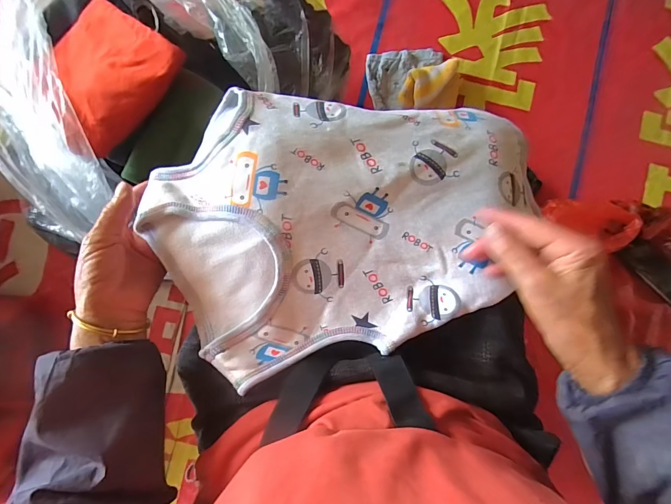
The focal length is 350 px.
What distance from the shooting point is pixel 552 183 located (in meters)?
0.854

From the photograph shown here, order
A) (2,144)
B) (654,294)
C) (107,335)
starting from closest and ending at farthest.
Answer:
(107,335)
(2,144)
(654,294)

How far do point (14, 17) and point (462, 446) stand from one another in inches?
28.74

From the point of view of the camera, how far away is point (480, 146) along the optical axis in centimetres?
34.7

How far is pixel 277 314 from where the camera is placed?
334 millimetres

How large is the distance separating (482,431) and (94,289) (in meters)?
0.348

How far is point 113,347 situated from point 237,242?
130 mm

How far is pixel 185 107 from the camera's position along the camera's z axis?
51.4cm

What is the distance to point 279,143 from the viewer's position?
31.7 centimetres

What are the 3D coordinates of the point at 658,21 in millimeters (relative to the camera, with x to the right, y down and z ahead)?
(804, -574, 874)

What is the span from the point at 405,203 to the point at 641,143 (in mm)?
860

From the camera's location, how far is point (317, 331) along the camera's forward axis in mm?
346

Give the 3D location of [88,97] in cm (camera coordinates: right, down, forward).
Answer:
(-31.8, -19.9, 45.1)

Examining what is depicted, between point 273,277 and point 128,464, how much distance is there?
18.3 cm

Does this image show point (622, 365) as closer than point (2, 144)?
Yes

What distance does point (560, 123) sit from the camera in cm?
84.3

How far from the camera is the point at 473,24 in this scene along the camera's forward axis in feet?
2.803

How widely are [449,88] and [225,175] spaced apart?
0.658 m

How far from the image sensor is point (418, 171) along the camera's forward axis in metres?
0.336

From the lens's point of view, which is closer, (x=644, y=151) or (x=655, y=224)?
(x=655, y=224)

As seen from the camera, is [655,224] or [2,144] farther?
[655,224]

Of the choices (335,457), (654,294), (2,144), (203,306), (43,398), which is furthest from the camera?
(654,294)

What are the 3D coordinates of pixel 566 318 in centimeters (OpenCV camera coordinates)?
(16.4, 4.7, 24.9)
